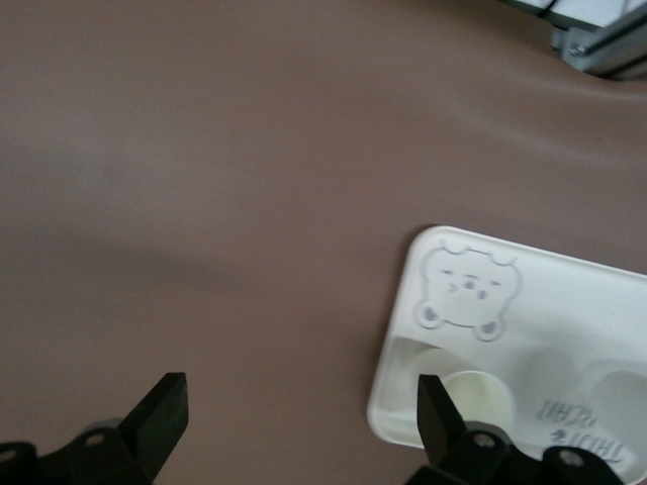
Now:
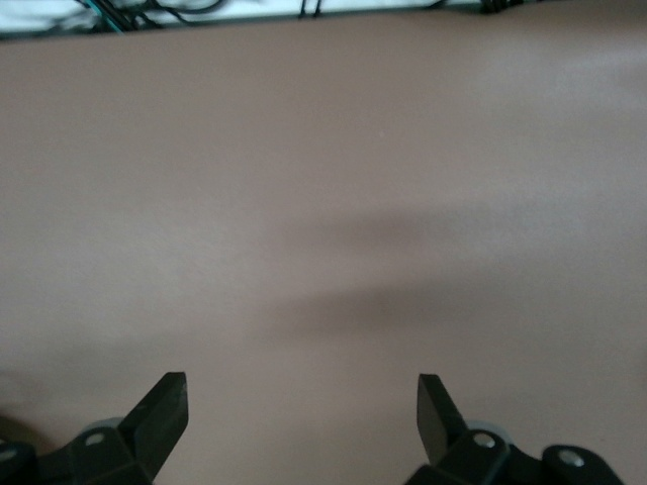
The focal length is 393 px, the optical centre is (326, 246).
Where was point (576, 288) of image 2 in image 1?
[298, 254]
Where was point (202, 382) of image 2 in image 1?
out of view
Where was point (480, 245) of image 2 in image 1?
[215, 174]
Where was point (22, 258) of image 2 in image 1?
out of view
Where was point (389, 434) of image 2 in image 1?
[59, 320]
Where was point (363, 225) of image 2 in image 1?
[101, 110]
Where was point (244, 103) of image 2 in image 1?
out of view
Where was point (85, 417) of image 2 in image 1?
out of view
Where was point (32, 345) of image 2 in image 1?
out of view
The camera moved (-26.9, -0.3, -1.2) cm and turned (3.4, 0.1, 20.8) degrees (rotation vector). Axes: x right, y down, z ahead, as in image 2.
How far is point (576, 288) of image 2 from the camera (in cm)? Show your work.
Same point in image 1: (298, 254)
Lens distortion: small
With the camera's turn undone = (298, 254) rotated by (-3.4, -0.1, -20.8) degrees = (306, 286)
Shift in x = 306 − 576 = -270 px
Pixels from centre = 306 − 326 = -20 px
Depth = (focal length × move right − pixels from centre × move ahead) ÷ shift = (393 × (-26.9) − (-20) × (-1.2)) ÷ (-270) = (-10571.7 − 24) ÷ (-270) = -10595.7 ÷ (-270) = 39.2 cm
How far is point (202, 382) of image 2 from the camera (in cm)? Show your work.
Same point in image 1: out of view, so can't triangulate
Depth by eye ≈ 36.0 cm
